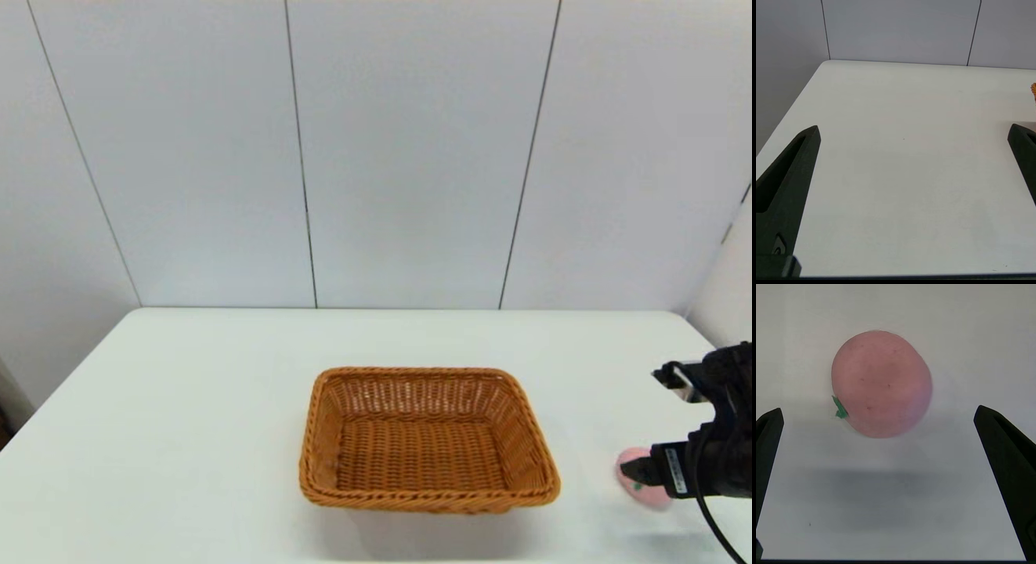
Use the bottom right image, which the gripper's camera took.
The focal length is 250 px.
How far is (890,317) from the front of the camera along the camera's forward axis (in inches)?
7.38

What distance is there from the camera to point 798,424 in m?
0.176

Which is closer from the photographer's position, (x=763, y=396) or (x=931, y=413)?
(x=763, y=396)

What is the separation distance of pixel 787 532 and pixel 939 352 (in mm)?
179

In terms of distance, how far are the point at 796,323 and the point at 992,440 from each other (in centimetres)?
15.0

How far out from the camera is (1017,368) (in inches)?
8.46

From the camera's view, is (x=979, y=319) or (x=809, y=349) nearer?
(x=809, y=349)

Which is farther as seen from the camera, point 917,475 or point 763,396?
point 917,475

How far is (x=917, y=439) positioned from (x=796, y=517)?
0.360 ft

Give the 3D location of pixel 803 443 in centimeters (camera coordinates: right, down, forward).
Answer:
(-6.9, 1.4, 17.8)

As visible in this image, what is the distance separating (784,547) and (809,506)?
36 millimetres

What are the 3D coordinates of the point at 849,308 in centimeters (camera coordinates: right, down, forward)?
(-3.4, -8.5, 18.1)

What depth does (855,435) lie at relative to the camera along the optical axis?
187mm

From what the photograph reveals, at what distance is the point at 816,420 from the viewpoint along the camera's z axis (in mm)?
179

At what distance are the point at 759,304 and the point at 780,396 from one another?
6.7cm

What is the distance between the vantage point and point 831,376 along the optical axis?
17.9cm

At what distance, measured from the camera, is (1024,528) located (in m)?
0.093

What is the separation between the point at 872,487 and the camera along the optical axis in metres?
0.191

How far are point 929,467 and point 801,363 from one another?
125 mm

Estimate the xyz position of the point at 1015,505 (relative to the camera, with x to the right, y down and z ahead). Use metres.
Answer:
(0.042, 0.029, 0.098)

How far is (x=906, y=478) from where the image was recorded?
0.646ft
